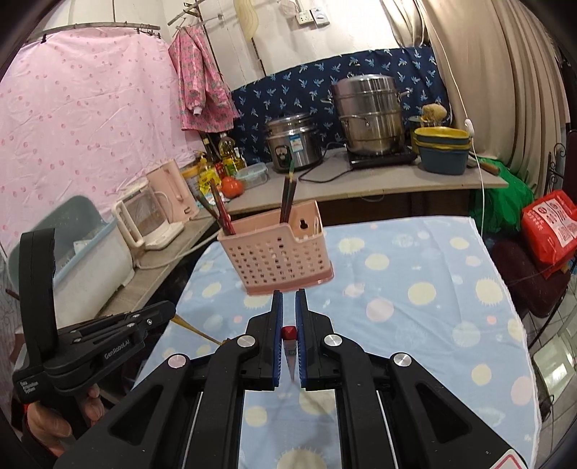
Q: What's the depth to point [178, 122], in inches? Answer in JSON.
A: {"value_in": 40.0}
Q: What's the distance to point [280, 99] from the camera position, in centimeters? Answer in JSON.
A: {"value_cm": 105.0}
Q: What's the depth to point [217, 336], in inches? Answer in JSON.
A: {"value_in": 15.2}
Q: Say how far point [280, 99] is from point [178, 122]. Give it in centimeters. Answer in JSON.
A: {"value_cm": 58.7}
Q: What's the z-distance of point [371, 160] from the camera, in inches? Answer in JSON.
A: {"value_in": 30.9}
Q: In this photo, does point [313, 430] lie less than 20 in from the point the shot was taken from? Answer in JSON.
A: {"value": true}
